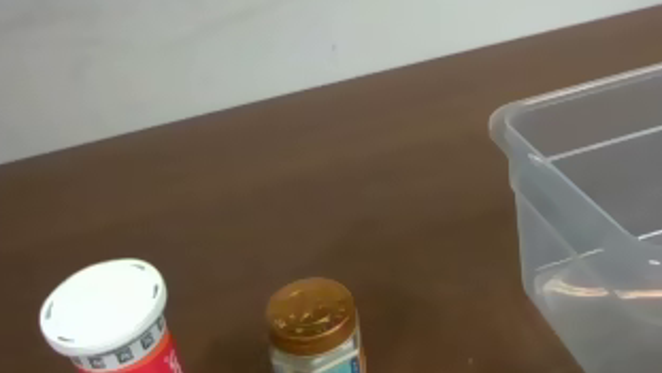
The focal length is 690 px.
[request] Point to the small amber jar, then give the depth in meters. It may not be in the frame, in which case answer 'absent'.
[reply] (x=316, y=348), 0.287 meters
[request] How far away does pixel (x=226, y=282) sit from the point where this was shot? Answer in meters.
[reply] Around 0.408 meters
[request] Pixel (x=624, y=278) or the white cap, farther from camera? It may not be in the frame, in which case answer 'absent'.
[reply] Pixel (x=624, y=278)
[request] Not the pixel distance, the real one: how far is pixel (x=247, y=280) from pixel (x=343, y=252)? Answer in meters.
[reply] Around 0.059 meters
